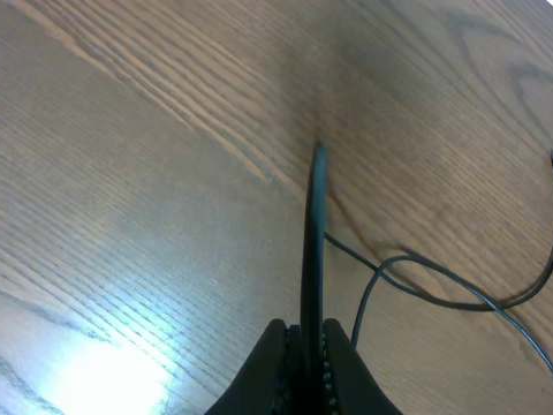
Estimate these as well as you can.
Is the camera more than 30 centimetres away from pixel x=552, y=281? yes
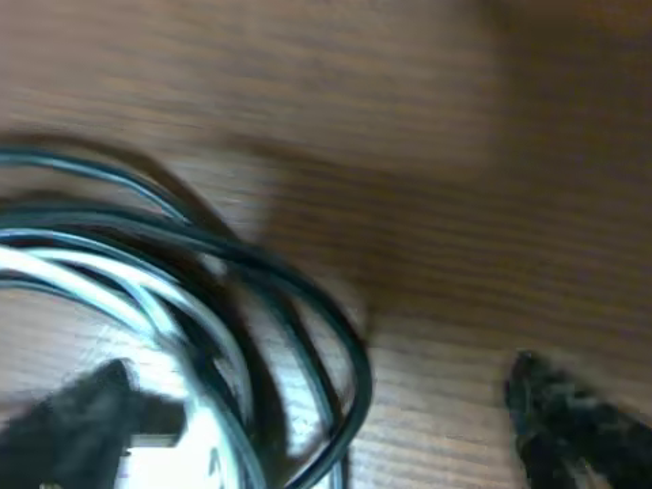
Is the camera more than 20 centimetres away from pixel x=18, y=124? no
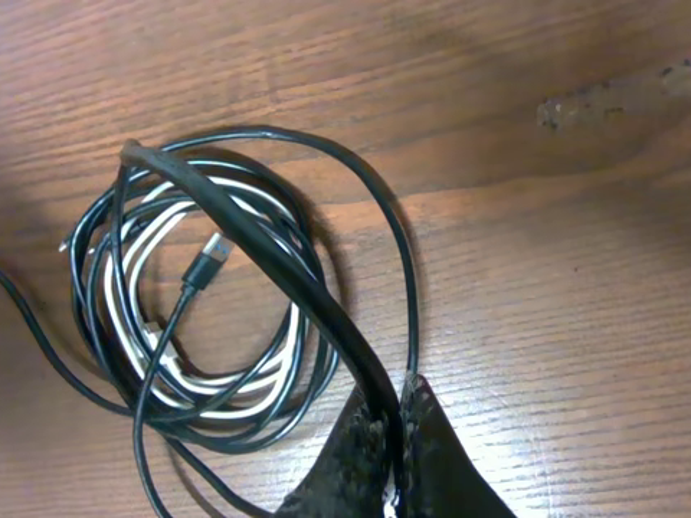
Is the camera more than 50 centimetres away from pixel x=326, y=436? no
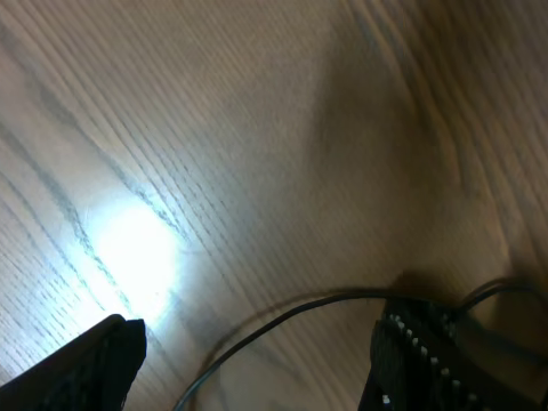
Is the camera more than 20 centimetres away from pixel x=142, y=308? yes
